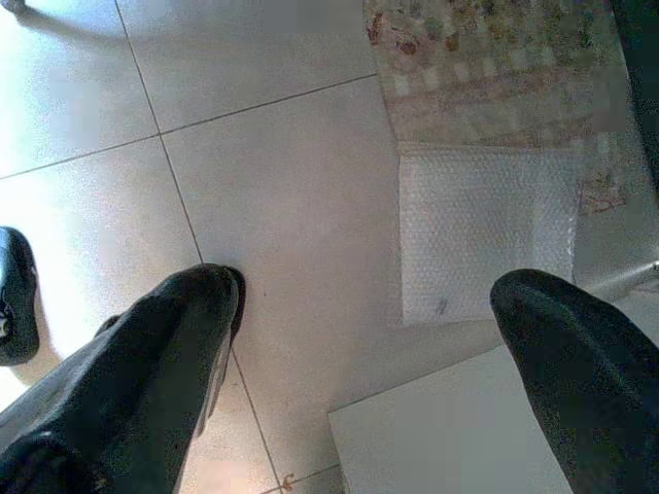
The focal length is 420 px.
Operator: Say the depth of the spot at pixel (115, 141).
(1) 59.0 centimeters (2) 39.6 centimeters
Robot: (1) 59.0 centimeters
Operator: Tell me how far it is between the spot at pixel (297, 312) and the spot at pixel (148, 140).
(1) 15.5 centimeters (2) 33.3 centimeters
Robot: (2) 33.3 centimeters
Operator: At what distance from the camera does the spot at pixel (516, 86) appear?
(1) 116.7 centimeters (2) 65.9 centimeters
Robot: (2) 65.9 centimeters
